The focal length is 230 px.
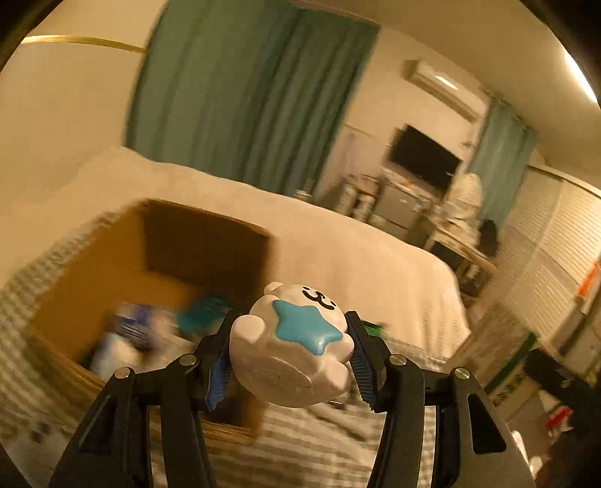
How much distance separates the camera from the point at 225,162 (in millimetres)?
2066

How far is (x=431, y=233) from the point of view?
188.2 cm

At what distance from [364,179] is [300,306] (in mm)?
2142

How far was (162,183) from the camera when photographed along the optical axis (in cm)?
54.9

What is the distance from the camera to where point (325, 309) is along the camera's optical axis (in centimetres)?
10.0

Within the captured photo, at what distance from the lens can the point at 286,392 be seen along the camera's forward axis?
0.281 ft

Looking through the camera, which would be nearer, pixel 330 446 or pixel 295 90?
pixel 330 446

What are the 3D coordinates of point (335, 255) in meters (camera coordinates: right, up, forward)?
(0.098, 0.007, 0.527)

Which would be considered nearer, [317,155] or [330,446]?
[330,446]

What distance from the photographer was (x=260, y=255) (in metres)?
0.343

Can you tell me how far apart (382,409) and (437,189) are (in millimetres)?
2564

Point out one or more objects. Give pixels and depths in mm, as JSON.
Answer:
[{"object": "white bear figurine", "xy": [291, 345], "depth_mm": 80}, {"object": "open cardboard box", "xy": [113, 270], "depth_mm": 248}]

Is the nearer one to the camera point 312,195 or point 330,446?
point 330,446

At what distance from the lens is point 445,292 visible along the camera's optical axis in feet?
1.908

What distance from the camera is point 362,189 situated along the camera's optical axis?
182.8cm

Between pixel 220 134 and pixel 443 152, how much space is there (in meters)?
2.142

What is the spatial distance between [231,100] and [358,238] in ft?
5.656

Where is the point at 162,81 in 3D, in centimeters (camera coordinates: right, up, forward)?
(-63.4, 86.6, 76.2)
